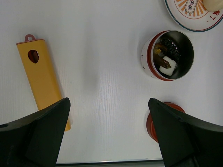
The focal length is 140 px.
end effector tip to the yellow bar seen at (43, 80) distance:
19 cm
